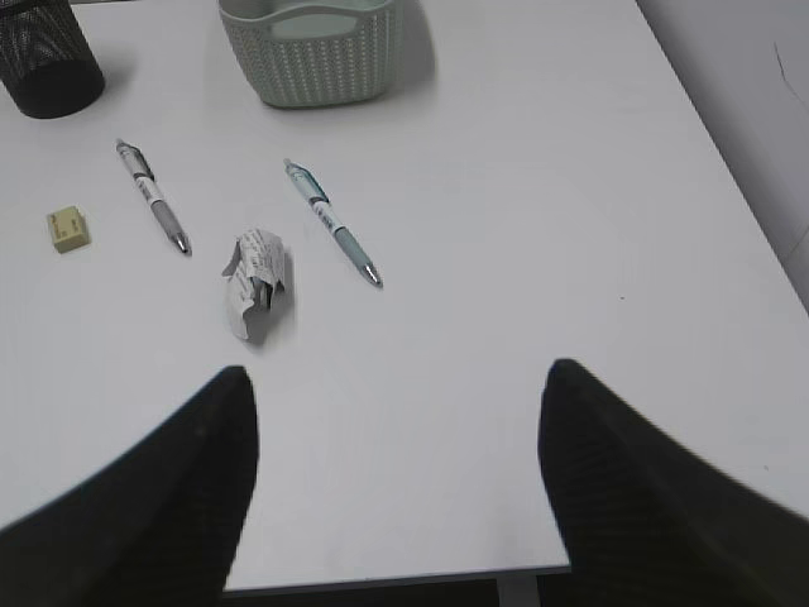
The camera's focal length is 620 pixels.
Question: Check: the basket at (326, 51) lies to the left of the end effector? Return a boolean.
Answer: True

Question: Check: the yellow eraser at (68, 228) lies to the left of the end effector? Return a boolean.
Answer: True

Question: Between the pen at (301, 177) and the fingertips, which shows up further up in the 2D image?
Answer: The pen at (301, 177) is further up in the 2D image.

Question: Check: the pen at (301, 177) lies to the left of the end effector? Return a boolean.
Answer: True

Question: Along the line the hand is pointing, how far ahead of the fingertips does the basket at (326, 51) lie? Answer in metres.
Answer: Something like 0.42 m.

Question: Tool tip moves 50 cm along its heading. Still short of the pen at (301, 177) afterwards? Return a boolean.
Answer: False

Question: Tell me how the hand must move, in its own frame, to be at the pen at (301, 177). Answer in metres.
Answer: Using the gripper's own axes, the move from the fingertips to the pen at (301, 177) is 0.07 m to the left, 0.05 m down and 0.37 m forward.

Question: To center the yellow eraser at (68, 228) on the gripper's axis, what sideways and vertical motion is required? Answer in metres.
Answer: You'd move 0.23 m to the left and 0.08 m down.

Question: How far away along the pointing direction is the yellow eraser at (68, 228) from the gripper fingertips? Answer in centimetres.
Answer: 33 cm from the fingertips.

